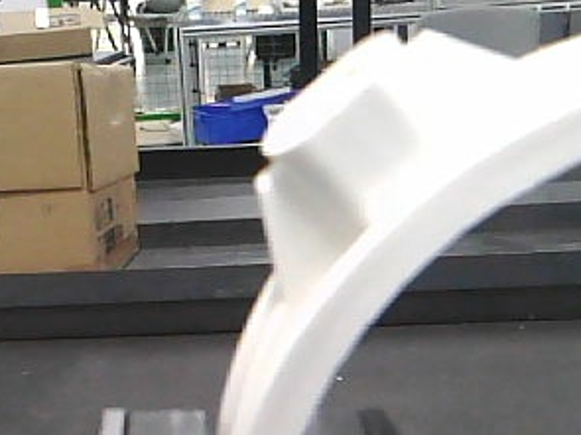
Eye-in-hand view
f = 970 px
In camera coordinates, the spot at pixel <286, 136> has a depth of 86mm.
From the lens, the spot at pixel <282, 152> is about 88mm away.
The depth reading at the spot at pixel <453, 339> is 993mm.
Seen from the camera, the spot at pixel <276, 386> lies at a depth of 81mm.
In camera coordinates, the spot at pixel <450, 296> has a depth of 1023mm.
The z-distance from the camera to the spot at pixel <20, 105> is 994mm.
